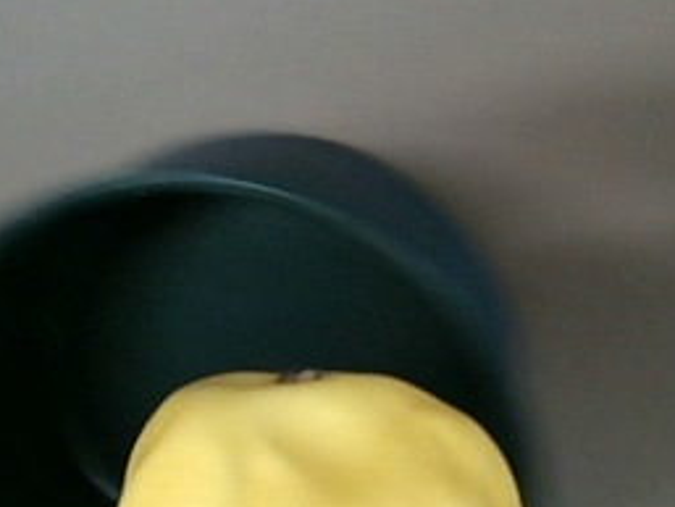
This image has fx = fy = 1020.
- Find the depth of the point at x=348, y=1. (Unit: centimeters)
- 30.1 cm
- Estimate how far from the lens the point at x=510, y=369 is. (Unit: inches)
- 12.7 in
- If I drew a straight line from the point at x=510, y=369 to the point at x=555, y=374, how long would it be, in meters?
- 0.014 m
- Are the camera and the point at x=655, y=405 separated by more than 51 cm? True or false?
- False
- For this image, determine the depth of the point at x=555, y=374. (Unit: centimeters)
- 32.1 cm
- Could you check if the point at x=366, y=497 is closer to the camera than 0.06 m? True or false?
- False
